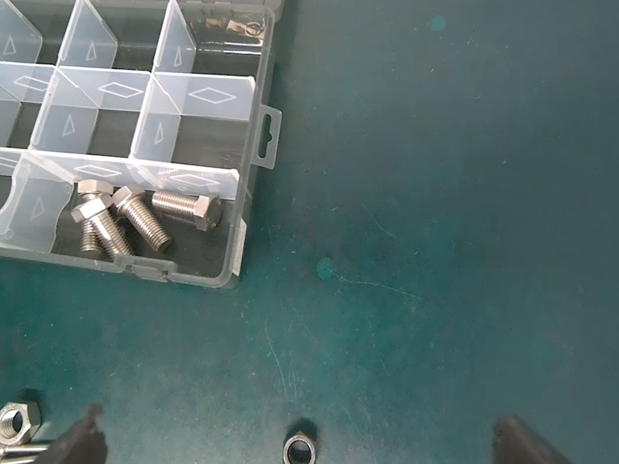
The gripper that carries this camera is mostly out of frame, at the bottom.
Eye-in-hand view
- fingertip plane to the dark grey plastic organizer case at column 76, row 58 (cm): 26.4
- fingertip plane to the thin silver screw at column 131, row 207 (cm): 20.2
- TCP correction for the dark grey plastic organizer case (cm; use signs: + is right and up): (-16.6, 5.1)
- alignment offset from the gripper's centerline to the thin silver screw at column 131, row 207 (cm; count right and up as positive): (-11.7, -3.9)
